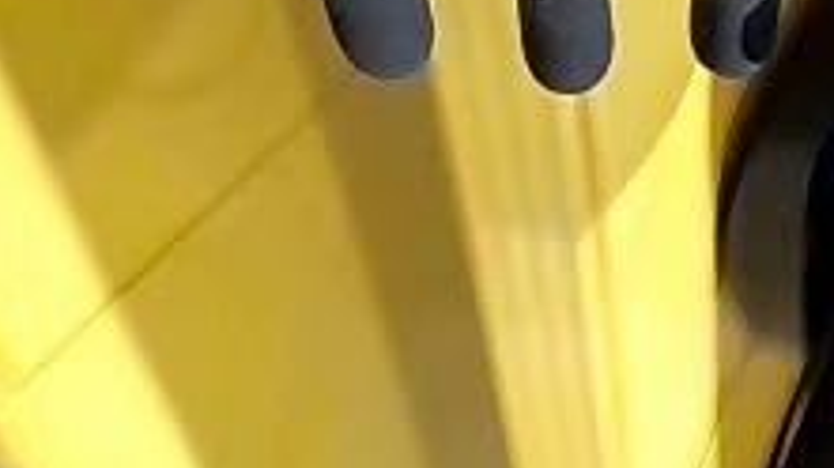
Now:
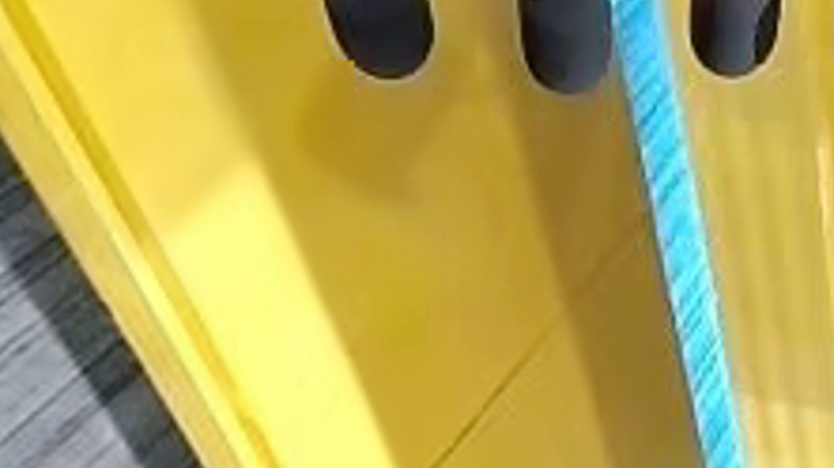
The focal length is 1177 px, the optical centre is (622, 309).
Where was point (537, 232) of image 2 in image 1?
[276, 20]
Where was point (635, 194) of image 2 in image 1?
out of view
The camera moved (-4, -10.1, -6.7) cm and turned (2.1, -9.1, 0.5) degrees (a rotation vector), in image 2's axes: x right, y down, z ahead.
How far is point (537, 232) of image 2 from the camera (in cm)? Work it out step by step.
In image 1: (276, 20)
Lens distortion: small
Corrected for the turn = (276, 20) rotated by (-2.1, 9.1, -0.5) degrees = (471, 76)
Shift in y = 76 - 232 = -156 px
Pixels from centre = 76 - 309 = -233 px
Depth = (focal length * move down - pixels from centre * move ahead) / shift = (1177 * (-10.1) - (-233) * (-6.7)) / (-156) = (-11887.7 - 1561.1) / (-156) = -13448.8 / (-156) = 86.2 cm
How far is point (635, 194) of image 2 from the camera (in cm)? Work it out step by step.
In image 1: out of view, so can't triangulate
Depth by eye ≈ 99.1 cm
